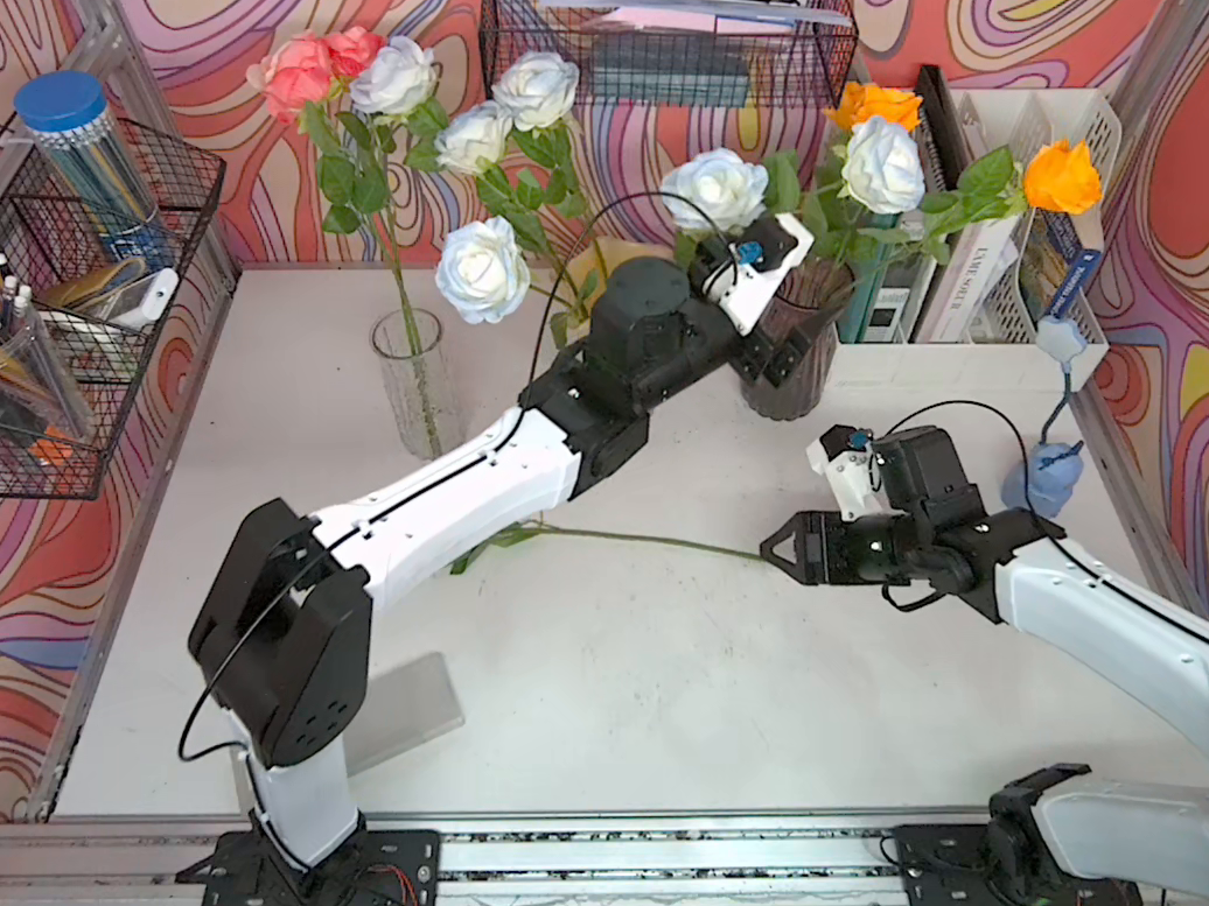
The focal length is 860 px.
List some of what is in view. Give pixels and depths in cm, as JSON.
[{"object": "blue lid pencil jar", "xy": [64, 112], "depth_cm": 70.4}, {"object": "black wire side basket", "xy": [8, 358], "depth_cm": 62.8}]
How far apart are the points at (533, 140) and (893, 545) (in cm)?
48.4
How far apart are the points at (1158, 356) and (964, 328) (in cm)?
22.5
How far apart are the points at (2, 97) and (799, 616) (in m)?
0.88
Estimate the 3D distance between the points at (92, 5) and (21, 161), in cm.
24.5
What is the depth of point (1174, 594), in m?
0.94
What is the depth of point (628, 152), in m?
1.13
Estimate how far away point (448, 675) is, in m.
0.86
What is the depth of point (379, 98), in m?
0.76
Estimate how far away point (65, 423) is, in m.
0.71
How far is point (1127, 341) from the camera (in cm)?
105.6
